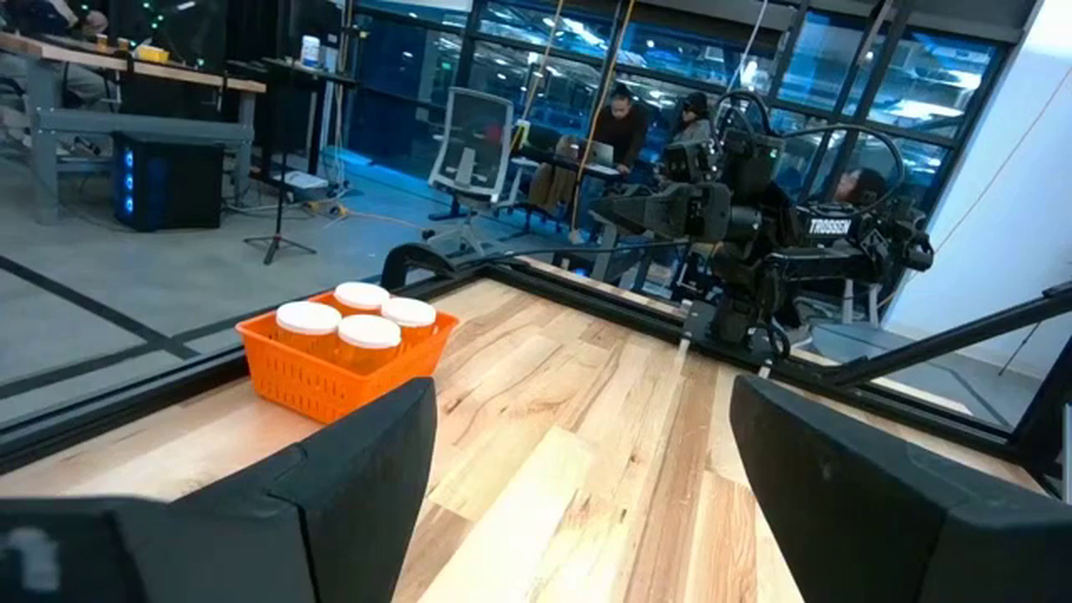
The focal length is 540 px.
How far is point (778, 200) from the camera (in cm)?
64.5
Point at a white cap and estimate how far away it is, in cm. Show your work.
Position in the image: (304, 317)
Endpoints: (277, 318), (340, 318)
Size in the image = 340 − 277 = 63 px
Physical size ≈ 4.3 cm
Distance = focal length × physical size ÷ size in the image = 540 × 4.3 ÷ 63 = 36.9 cm
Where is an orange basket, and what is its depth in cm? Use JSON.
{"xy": [298, 379], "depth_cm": 38.6}
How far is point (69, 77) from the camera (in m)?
2.664
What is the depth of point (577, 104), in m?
3.943
